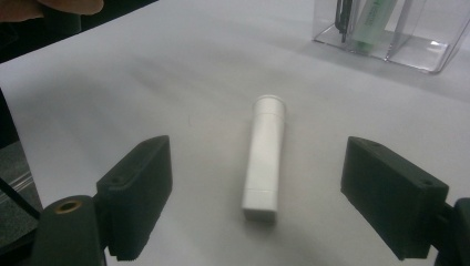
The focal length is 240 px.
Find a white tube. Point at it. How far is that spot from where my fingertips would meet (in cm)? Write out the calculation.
Where the fingertips would meet: at (253, 147), depth: about 11.2 cm
White tube: at (264, 159), depth: about 14.7 cm
Forward = object depth - fingertip depth = 14.7 - 11.2 = 3.5 cm
Right of the fingertips: about 0.9 cm
Down from the fingertips: about 0.9 cm
Straight-line distance = sqrt(forward^2 + right^2 + down^2) = sqrt(3.5^2 + 0.9^2 + 0.9^2) = 3.7 cm
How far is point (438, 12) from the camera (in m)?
0.179
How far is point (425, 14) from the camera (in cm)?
18.5
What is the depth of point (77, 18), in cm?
19.1
